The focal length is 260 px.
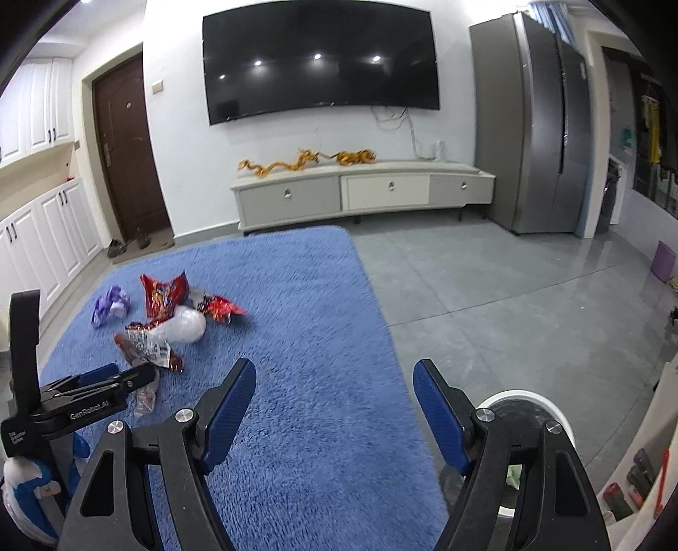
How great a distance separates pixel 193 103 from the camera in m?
1.17

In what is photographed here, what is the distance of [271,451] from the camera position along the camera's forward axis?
6.81 inches

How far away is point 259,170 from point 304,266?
135.3 centimetres

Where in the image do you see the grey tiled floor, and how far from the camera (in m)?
(509, 297), 1.005 m

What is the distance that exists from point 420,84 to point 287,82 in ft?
2.97

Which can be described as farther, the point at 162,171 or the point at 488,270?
the point at 162,171

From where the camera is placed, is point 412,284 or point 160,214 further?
point 160,214

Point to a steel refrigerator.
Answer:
(538, 123)

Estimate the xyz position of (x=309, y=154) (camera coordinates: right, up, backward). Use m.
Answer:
(-0.159, 0.883, -1.467)

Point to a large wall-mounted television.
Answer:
[320,59]

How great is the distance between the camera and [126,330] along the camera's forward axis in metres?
0.23

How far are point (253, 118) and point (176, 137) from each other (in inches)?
22.04

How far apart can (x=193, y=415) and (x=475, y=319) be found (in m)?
1.04

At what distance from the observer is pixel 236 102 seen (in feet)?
3.94

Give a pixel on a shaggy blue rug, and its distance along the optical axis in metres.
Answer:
(297, 305), 0.316 metres

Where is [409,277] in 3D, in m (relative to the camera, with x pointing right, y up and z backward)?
(0.345, 0.081, -1.179)

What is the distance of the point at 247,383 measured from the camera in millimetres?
104

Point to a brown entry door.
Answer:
(129, 148)

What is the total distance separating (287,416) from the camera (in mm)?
200

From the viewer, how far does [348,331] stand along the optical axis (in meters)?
0.28

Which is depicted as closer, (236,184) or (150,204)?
(236,184)

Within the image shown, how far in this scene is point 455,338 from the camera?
858 mm
